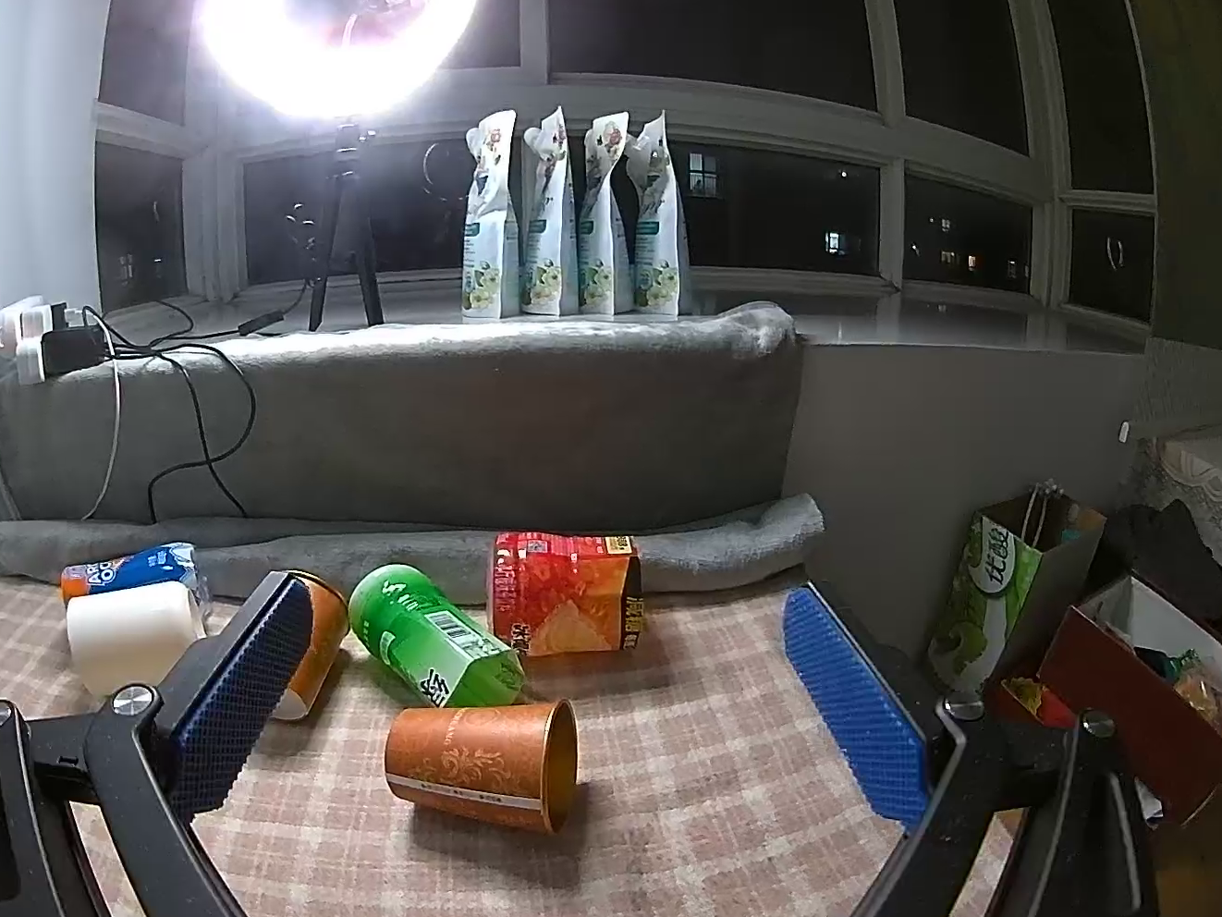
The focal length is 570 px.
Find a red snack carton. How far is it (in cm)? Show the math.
Pixel: (566, 592)
Edges: (488, 596), (642, 589)
Apparent size = √((642 − 488)² + (596 − 589)²) = 154 px
Physical size ≈ 9.6 cm
Distance = focal length × physical size ÷ apparent size = 570 × 9.6 ÷ 154 = 35.5 cm
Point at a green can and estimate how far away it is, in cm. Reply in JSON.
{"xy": [435, 650], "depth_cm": 30.2}
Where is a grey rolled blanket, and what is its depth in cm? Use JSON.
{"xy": [727, 543], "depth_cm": 42.8}
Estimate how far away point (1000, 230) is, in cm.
122.1
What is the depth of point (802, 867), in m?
0.191
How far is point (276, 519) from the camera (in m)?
0.458
